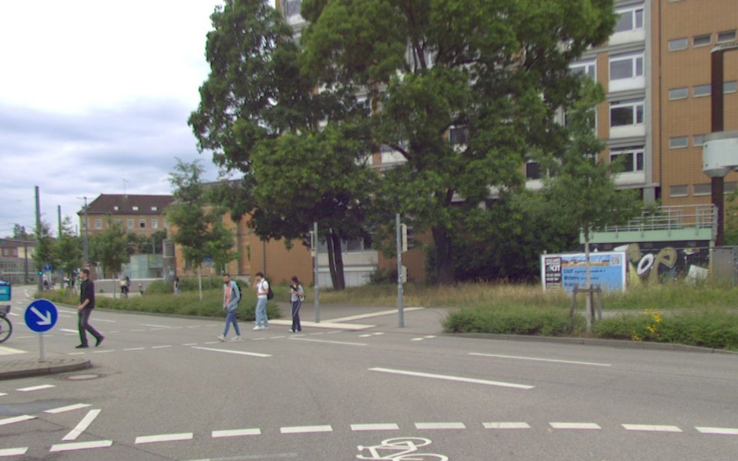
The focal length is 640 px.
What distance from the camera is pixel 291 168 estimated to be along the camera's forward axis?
93.0ft

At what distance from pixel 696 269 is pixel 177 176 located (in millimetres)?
21601

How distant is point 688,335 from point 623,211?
334 cm

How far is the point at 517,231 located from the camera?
28.2 meters

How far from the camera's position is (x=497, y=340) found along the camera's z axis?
53.3ft

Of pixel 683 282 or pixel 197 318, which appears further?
pixel 197 318

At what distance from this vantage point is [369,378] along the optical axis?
403 inches

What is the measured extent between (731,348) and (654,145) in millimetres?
40596

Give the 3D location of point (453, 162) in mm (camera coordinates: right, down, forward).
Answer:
(3826, -2925, 29133)

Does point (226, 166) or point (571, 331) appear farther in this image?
point (226, 166)

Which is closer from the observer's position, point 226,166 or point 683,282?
point 683,282

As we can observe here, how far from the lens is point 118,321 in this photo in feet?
92.8

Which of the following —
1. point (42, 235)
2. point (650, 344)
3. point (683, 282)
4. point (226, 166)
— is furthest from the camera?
point (42, 235)

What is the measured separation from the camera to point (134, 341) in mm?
17896

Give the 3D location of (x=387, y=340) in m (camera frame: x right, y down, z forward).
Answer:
(0.52, 2.94, 17.32)

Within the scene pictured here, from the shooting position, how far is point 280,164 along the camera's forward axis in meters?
29.1

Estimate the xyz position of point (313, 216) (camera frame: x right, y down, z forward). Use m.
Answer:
(-2.63, -0.60, 30.59)

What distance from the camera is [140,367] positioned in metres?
11.9

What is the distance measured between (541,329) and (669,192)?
38586mm

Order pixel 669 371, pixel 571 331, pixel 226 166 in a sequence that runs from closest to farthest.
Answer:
pixel 669 371
pixel 571 331
pixel 226 166

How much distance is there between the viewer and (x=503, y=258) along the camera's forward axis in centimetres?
3532

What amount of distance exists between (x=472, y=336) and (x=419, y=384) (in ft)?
25.4

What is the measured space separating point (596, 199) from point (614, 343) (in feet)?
10.6
